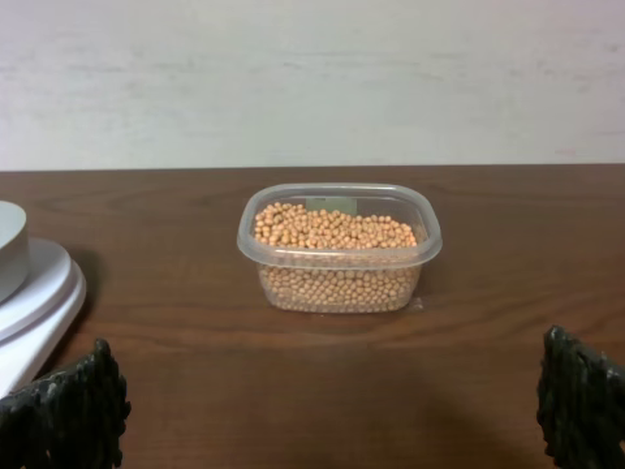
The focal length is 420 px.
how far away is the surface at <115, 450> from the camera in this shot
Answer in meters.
approximately 0.096 m
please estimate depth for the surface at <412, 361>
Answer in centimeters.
approximately 31.0 cm
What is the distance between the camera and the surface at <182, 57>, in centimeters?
approximately 54.4 cm
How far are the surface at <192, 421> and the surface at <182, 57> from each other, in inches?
approximately 17.7 in
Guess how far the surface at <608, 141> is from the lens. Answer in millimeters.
approximately 611 mm
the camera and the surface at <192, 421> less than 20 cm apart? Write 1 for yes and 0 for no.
0
